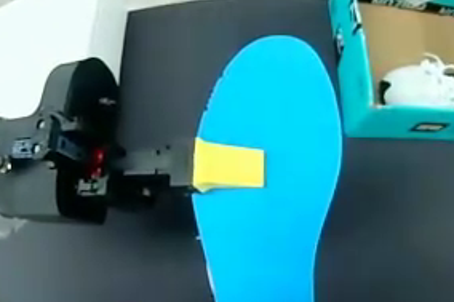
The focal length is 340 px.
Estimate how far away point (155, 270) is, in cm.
54.1
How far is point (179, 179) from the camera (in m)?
0.174
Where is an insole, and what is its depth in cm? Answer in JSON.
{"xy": [267, 235], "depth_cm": 19.3}
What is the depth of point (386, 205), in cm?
55.2
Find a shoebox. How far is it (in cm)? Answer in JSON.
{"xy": [442, 48], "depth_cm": 57.3}
